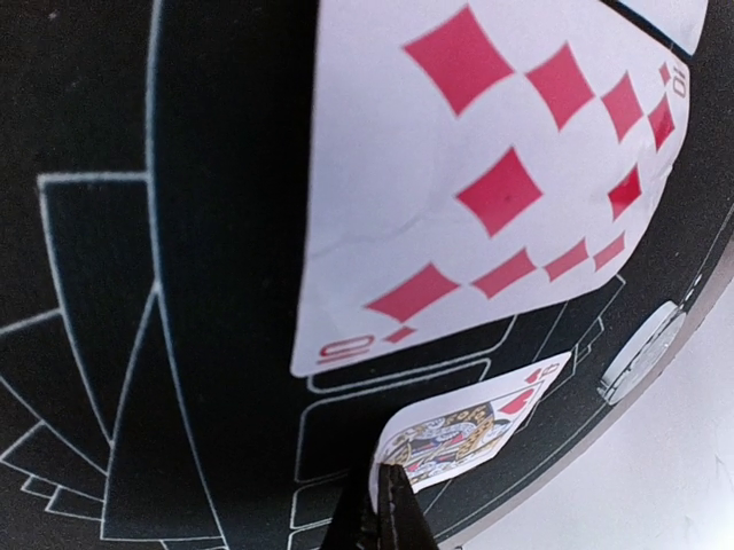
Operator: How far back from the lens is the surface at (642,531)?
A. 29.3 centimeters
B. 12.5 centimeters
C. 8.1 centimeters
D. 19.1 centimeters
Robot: A
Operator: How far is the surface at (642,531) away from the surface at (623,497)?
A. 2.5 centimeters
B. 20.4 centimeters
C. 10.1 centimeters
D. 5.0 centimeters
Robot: D
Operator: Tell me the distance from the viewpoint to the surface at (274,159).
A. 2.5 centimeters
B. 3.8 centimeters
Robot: B
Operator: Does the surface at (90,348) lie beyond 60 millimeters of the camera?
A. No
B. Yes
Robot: A
